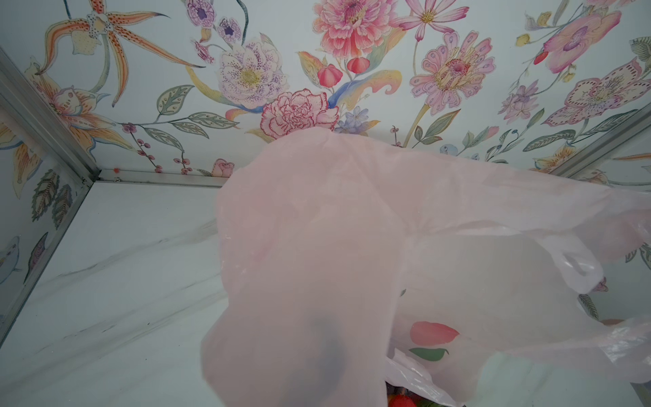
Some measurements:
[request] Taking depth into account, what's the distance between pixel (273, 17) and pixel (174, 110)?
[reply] 24.2 centimetres.
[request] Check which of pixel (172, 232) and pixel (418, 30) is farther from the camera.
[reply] Pixel (172, 232).
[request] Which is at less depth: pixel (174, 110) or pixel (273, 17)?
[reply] Pixel (273, 17).
